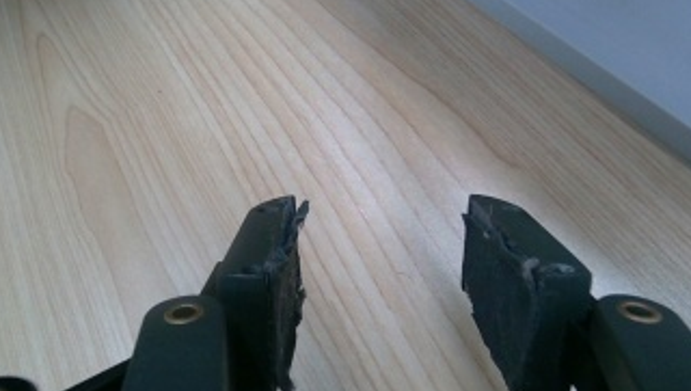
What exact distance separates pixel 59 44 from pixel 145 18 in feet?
0.166

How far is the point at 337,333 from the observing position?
0.473 ft

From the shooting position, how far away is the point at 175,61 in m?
0.208

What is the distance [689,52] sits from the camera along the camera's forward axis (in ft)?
0.461

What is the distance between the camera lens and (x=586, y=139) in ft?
0.478

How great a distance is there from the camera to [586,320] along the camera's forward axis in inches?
2.81

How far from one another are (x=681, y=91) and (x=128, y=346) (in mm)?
194

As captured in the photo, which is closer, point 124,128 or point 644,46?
point 644,46

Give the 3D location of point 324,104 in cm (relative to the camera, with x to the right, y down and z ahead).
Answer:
(-0.8, -3.4, 17.7)

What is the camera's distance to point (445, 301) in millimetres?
139

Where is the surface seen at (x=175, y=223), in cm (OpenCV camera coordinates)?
(-6.4, 1.1, 17.6)

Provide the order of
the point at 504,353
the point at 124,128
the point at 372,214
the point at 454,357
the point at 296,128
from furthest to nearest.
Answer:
the point at 124,128
the point at 296,128
the point at 372,214
the point at 454,357
the point at 504,353

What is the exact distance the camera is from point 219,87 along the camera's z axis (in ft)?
0.641

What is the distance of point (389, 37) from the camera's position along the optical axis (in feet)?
0.594

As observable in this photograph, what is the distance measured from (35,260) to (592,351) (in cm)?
20.2

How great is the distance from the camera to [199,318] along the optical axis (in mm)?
68

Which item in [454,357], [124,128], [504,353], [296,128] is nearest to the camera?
[504,353]

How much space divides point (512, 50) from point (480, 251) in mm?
99

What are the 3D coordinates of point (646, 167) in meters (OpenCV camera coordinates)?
(0.089, -0.008, 0.138)

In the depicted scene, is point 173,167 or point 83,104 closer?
point 173,167

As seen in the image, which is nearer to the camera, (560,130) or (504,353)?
(504,353)

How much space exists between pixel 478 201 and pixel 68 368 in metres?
0.156

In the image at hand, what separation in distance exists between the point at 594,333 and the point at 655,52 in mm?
114
